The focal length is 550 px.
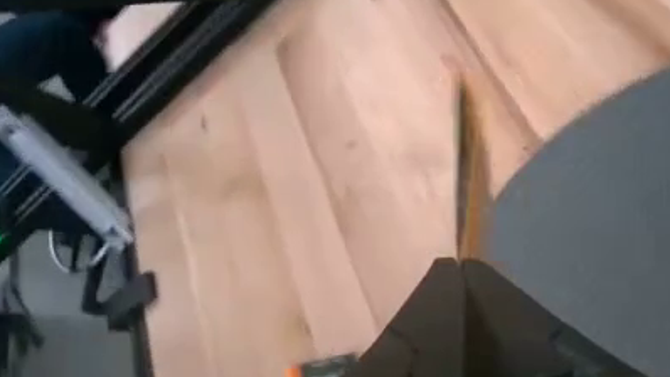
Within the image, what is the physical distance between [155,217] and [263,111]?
0.454 feet

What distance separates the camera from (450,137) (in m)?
0.33

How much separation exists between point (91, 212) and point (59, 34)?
112.9cm

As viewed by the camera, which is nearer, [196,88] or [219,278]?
[219,278]

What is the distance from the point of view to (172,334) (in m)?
0.43

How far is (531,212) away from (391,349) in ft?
0.76

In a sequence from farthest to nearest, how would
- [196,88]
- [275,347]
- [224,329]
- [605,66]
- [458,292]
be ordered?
[196,88] → [224,329] → [275,347] → [605,66] → [458,292]

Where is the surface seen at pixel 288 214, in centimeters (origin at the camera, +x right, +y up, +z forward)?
(-3.1, -1.9, 39.6)

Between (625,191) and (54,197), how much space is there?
53.8cm

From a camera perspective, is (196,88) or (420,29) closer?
(420,29)

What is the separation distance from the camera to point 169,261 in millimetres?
465

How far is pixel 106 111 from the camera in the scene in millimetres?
560

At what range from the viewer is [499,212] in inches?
11.46

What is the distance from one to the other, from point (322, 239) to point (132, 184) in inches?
9.73

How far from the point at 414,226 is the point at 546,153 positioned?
8.9 centimetres

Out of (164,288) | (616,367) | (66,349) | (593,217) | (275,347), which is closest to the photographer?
(616,367)

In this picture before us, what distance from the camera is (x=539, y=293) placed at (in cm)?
26.4

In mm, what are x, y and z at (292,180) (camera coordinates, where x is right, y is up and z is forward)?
(-29, 5, 403)

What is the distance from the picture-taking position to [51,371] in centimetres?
210.1

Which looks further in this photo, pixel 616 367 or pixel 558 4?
pixel 558 4

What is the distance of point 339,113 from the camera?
1.294 feet

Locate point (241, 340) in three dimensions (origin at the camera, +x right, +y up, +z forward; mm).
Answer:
(-63, -105, 387)

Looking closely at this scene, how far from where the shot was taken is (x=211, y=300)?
0.42 m
